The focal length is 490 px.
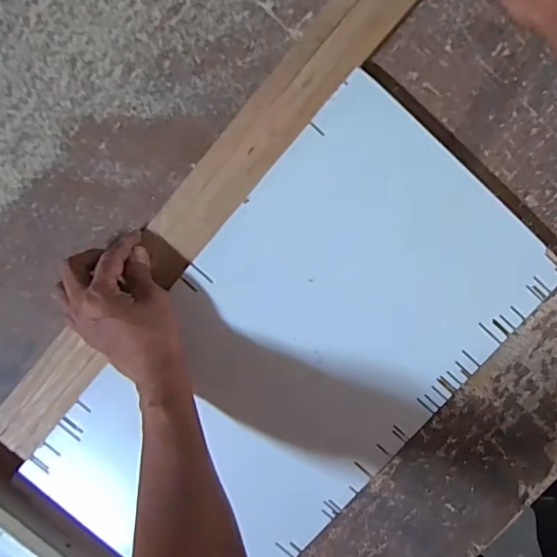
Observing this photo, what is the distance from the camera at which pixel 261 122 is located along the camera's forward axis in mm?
489

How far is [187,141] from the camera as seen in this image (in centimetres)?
51.1

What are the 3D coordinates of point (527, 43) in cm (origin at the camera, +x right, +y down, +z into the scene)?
(23.3, -21.3, 44.9)

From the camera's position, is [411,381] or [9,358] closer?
[411,381]

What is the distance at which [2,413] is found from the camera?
1.779 feet

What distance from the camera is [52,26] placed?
0.53 metres

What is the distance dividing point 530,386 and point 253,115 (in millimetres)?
374

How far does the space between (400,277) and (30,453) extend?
1.358 ft

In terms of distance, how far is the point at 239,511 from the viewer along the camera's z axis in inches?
18.96

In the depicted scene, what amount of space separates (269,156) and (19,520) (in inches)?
16.85

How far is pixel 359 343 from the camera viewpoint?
467 millimetres

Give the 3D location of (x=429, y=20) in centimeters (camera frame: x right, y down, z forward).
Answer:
(14.4, -23.1, 46.6)

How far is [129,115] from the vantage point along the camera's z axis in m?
0.52

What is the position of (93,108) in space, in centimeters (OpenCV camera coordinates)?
(-16.3, -15.2, 53.0)

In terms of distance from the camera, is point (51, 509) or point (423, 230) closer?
point (423, 230)

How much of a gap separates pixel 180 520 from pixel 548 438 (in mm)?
355

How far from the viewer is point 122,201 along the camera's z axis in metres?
0.52

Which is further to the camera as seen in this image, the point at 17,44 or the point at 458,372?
the point at 17,44

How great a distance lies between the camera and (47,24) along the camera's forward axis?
53.4 cm

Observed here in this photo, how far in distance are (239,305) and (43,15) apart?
1.039 feet

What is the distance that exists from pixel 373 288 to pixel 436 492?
0.731 feet
